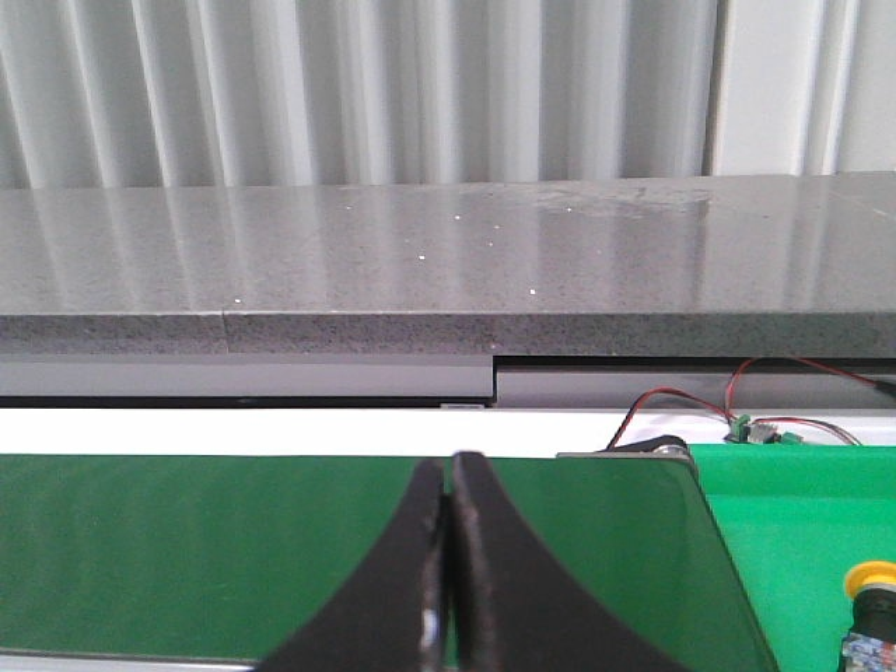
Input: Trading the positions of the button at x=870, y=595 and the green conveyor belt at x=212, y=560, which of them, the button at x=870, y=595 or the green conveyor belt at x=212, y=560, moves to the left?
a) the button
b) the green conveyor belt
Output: a)
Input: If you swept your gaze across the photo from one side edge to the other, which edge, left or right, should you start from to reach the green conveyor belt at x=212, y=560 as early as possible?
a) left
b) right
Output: a)
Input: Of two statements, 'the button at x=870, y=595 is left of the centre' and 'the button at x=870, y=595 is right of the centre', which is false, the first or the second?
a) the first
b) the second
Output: a)
